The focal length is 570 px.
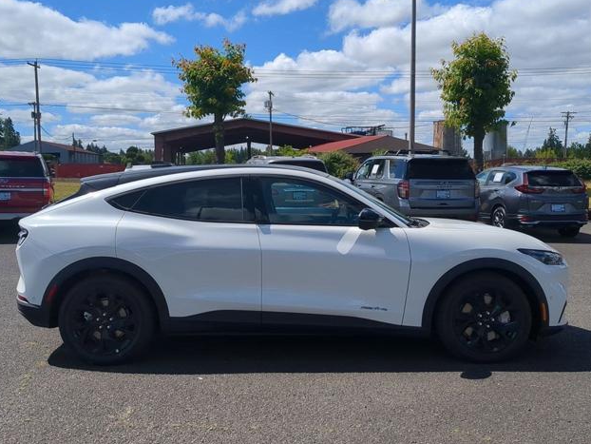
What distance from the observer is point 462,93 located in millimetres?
18150

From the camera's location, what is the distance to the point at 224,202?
468 cm

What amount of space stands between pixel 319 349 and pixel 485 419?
5.64 feet

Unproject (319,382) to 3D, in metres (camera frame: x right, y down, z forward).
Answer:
(0.18, 1.21, 4.30)

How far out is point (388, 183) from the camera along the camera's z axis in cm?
1191

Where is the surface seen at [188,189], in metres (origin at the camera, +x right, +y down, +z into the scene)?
(-0.89, -0.27, 4.74)

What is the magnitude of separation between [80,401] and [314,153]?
127 feet

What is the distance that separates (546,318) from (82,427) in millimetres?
3532

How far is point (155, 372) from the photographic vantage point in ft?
14.7

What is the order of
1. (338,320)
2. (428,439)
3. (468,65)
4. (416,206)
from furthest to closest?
(468,65) > (416,206) > (338,320) > (428,439)

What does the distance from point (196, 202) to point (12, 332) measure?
7.86ft

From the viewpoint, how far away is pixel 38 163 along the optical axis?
1208 centimetres

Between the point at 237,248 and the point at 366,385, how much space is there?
1.42m

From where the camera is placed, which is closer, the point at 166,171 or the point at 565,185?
the point at 166,171

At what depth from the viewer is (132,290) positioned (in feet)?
14.8

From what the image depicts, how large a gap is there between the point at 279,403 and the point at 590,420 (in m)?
2.02

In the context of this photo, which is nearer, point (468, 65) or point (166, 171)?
point (166, 171)

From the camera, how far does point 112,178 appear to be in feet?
16.9

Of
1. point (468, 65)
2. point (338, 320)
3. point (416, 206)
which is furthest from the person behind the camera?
point (468, 65)

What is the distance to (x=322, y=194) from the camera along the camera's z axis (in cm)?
473

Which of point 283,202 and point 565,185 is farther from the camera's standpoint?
point 565,185

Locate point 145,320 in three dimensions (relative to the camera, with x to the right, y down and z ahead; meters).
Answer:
(-1.19, 0.78, 4.53)

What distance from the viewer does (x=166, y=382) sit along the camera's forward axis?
4289 millimetres
